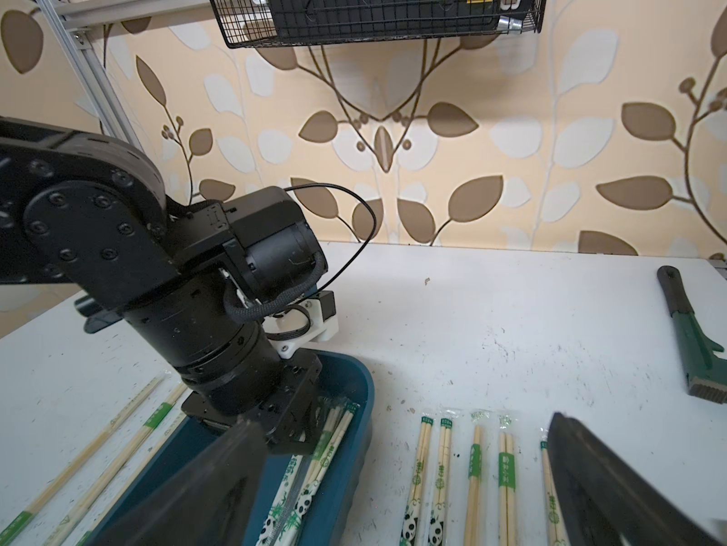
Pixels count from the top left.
Measured at the fingertips, my distance to the dark teal plastic tray at (x=345, y=378) is 24 centimeters.
